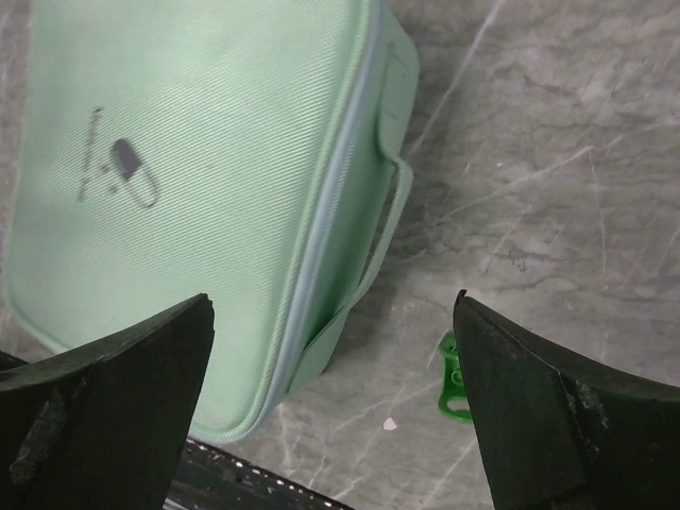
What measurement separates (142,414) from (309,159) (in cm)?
11.6

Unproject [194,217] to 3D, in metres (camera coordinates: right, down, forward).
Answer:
(-0.073, -0.017, 0.199)

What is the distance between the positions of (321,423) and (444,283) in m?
0.139

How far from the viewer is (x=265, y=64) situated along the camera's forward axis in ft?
0.594

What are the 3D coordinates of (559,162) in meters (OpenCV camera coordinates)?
(0.116, -0.050, 0.229)

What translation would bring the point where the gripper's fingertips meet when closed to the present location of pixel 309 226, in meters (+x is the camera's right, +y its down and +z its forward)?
(-0.012, -0.030, 0.035)

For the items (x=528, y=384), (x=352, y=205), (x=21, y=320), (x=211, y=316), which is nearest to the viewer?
(x=528, y=384)

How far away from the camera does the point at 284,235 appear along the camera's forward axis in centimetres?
18.6

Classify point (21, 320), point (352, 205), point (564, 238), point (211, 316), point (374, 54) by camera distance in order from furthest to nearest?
point (21, 320) → point (564, 238) → point (352, 205) → point (374, 54) → point (211, 316)

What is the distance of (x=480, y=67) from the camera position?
23.9 centimetres

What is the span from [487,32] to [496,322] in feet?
0.637

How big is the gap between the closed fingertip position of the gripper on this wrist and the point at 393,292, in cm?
12.8

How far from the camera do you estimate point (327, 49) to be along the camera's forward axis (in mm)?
171

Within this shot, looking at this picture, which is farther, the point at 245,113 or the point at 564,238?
the point at 564,238

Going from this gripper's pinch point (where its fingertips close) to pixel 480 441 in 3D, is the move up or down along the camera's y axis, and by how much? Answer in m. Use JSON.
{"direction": "down", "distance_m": 0.036}

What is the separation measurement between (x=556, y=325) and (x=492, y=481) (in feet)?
0.496

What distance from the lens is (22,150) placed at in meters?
0.246

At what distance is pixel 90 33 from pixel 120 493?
0.746 ft

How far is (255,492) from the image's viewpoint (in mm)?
332

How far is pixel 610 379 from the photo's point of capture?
0.247 feet

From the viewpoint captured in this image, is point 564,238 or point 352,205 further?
point 564,238

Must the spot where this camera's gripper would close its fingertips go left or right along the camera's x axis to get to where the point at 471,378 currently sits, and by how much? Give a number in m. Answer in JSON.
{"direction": "right", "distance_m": 0.043}

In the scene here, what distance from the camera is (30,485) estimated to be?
67 millimetres

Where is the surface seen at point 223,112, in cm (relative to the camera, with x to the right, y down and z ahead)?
(-5.7, -6.4, 18.9)

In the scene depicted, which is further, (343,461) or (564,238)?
(343,461)

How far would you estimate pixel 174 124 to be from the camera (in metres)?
0.199

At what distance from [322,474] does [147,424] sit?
0.794ft
